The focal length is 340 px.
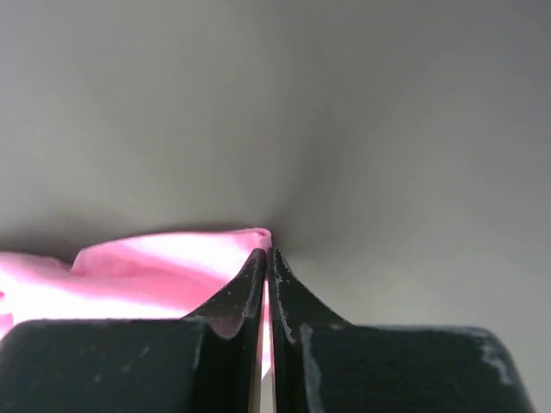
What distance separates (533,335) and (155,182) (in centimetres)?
17.2

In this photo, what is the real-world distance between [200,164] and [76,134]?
0.220ft

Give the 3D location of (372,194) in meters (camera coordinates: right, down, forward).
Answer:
(0.037, -0.006, 0.128)

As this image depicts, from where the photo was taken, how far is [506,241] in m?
0.120

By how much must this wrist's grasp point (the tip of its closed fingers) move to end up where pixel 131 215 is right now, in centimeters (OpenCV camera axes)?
(-7.0, -1.7, 2.3)

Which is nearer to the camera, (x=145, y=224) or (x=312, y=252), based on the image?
(x=312, y=252)

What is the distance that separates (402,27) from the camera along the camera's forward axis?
10.3cm

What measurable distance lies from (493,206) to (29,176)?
0.727 ft

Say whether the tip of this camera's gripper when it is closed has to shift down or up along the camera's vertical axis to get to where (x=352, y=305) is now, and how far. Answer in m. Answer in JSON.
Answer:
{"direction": "down", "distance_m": 0.023}

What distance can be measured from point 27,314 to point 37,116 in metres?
0.108

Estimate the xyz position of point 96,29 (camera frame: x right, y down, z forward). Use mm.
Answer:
(-72, -72, 134)

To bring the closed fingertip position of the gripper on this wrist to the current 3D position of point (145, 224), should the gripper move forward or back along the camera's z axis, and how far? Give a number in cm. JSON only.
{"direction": "forward", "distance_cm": 2.2}

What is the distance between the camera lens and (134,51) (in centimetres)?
13.3

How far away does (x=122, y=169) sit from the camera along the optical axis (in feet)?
0.526

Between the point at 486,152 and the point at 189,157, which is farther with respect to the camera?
the point at 189,157

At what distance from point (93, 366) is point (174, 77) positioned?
0.124 metres

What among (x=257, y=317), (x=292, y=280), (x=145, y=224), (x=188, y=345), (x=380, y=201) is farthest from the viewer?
(x=145, y=224)

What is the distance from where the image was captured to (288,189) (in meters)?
0.138

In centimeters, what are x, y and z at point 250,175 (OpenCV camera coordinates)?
(-1.1, -1.4, 14.1)

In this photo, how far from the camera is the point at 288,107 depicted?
0.406 ft

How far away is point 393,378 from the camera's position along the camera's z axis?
1.20 inches

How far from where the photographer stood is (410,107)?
112mm

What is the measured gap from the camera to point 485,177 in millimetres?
113

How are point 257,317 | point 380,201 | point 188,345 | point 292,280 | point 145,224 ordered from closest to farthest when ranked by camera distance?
point 188,345
point 257,317
point 292,280
point 380,201
point 145,224

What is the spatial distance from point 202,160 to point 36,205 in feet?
0.385

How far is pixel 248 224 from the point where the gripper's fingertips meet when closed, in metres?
0.016

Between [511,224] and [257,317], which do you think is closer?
[257,317]
